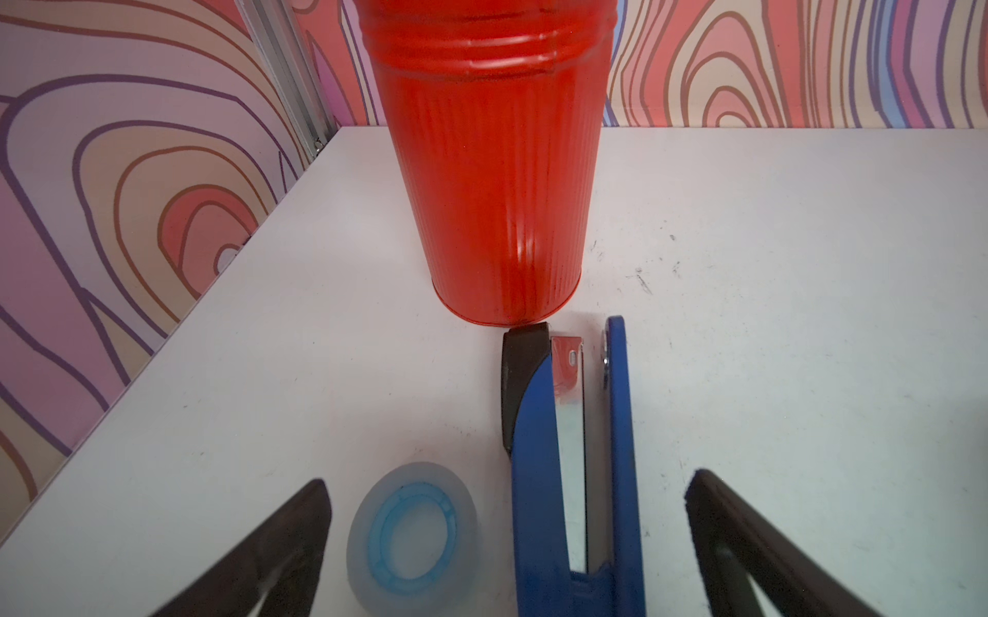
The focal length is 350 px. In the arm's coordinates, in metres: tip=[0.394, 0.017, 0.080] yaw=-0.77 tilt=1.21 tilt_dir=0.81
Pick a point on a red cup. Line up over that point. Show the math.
Red cup: at (492, 73)
Where the gripper would land: (499, 548)
Offset right in the image ≈ 0.001 m
Offset up in the image ≈ 0.103 m
Image right, in the arm's axes = (cos(yaw), sin(yaw)) = (cos(-0.77), sin(-0.77)) = (0.718, -0.696)
Image up, in the arm's axes = (-sin(yaw), cos(yaw)) = (0.696, 0.718)
Move = offset right × image right + offset up × image up = 0.001 × (0.718, -0.696) + 0.103 × (0.696, 0.718) = (0.072, 0.073) m
New position = tip + move = (0.394, 0.017) + (0.072, 0.073) = (0.466, 0.090) m
Distance to move = √(0.072² + 0.073²) = 0.103 m
Lined up to begin with (within 0.02 m)? 0.103 ≥ 0.02, so no
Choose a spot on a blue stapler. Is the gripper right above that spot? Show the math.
Blue stapler: at (561, 590)
Where the gripper would land: (499, 548)
Offset right in the image ≈ 0.021 m
Offset up in the image ≈ -0.014 m
Image right, in the arm's axes = (cos(yaw), sin(yaw)) = (cos(-0.77), sin(-0.77)) = (0.718, -0.696)
Image up, in the arm's axes = (-sin(yaw), cos(yaw)) = (0.696, 0.718)
Move = offset right × image right + offset up × image up = 0.021 × (0.718, -0.696) + (-0.014) × (0.696, 0.718) = (0.005, -0.025) m
New position = tip + move = (0.394, 0.017) + (0.005, -0.025) = (0.399, -0.008) m
Distance to move = √(0.005² + (-0.025)²) = 0.025 m
Lined up (within 0.02 m)? 0.025 ≥ 0.02, so no
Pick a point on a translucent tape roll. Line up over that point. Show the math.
Translucent tape roll: at (413, 541)
Where the gripper would land: (499, 548)
Offset right in the image ≈ -0.036 m
Offset up in the image ≈ 0.003 m
Image right, in the arm's axes = (cos(yaw), sin(yaw)) = (cos(-0.77), sin(-0.77)) = (0.718, -0.696)
Image up, in the arm's axes = (-sin(yaw), cos(yaw)) = (0.696, 0.718)
Move = offset right × image right + offset up × image up = -0.036 × (0.718, -0.696) + 0.003 × (0.696, 0.718) = (-0.024, 0.027) m
New position = tip + move = (0.394, 0.017) + (-0.024, 0.027) = (0.370, 0.044) m
Distance to move = √((-0.024)² + 0.027²) = 0.036 m
Lined up to begin with (within 0.02 m)? 0.036 ≥ 0.02, so no
